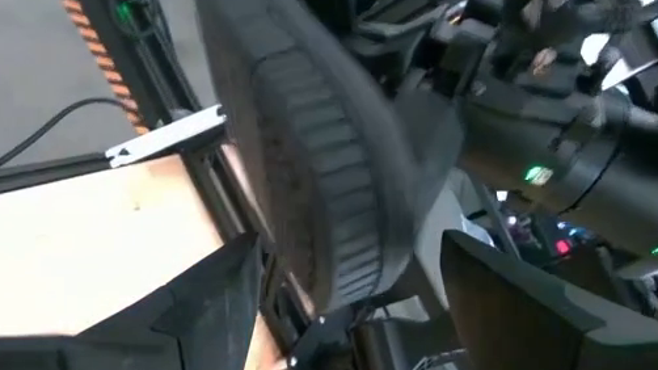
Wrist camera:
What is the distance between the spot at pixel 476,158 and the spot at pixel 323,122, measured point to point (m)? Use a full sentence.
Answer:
Between the spot at pixel 476,158 and the spot at pixel 323,122, the distance is 0.098 m.
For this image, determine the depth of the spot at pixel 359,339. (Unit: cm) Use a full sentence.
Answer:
The spot at pixel 359,339 lies at roughly 54.4 cm from the camera.
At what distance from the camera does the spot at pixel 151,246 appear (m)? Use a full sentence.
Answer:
The spot at pixel 151,246 has a depth from the camera of 0.453 m.
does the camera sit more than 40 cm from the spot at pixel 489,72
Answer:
No
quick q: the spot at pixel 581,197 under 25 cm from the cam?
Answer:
Yes
